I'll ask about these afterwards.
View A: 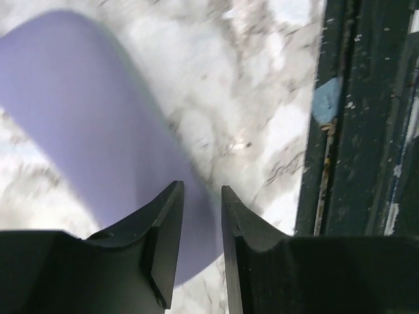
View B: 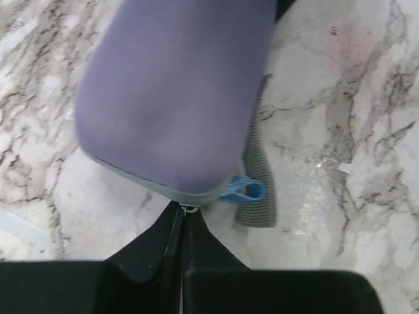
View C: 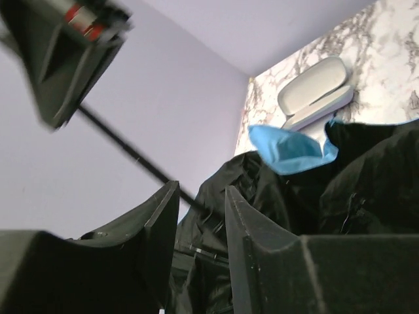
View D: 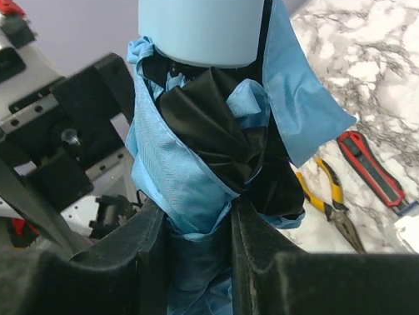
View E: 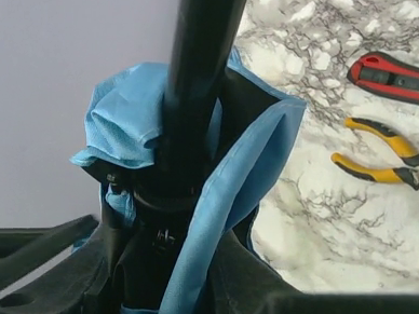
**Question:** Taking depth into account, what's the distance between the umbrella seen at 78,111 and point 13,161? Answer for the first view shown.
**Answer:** Best guess: 64 millimeters.

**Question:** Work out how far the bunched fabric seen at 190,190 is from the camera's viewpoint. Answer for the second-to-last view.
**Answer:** Maybe 99 millimeters.

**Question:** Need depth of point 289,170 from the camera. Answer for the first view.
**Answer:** About 220 millimeters.

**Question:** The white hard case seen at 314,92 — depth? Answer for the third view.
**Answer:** Estimated at 640 millimeters.

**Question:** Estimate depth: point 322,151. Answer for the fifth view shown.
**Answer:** 495 millimeters.

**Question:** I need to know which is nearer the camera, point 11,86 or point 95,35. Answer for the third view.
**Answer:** The nearer one is point 95,35.

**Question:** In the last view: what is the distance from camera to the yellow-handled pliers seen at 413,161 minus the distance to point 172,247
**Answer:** 287 millimeters farther.

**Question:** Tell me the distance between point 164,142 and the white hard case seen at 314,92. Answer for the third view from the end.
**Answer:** Best guess: 419 millimeters.

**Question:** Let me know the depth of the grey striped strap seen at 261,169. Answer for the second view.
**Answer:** Maybe 161 millimeters.

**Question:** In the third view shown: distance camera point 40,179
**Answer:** Close to 549 millimeters.

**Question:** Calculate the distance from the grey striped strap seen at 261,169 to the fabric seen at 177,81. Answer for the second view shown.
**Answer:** That's roughly 70 millimeters.

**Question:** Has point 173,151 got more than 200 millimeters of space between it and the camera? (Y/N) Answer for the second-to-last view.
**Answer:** N.

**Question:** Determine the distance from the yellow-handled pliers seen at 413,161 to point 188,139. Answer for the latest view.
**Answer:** 353 millimeters

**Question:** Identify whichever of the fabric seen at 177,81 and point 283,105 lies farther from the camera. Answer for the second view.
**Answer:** Point 283,105 is more distant.

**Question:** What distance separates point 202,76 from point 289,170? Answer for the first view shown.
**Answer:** Approximately 107 millimeters.

